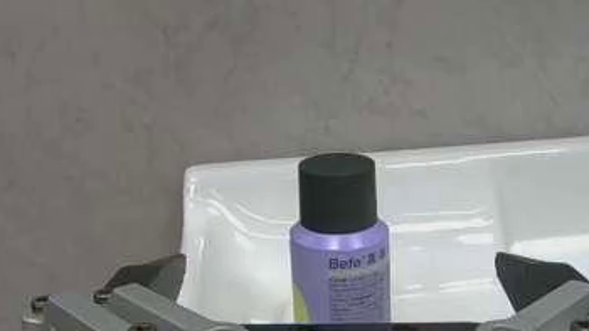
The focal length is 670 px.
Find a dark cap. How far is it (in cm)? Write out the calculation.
Pixel: (335, 182)
Endpoints: (300, 193), (374, 193)
Apparent size = 374 - 300 = 74 px
Physical size ≈ 3.2 cm
Depth = focal length × physical size / apparent size = 670 × 3.2 / 74 = 29.0 cm
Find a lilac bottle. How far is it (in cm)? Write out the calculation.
Pixel: (340, 241)
Endpoints: (291, 237), (387, 237)
Apparent size = 387 - 291 = 96 px
Physical size ≈ 4.1 cm
Depth = focal length × physical size / apparent size = 670 × 4.1 / 96 = 28.6 cm
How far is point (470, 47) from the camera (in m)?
0.464
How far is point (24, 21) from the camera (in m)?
0.430
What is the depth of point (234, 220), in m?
0.427
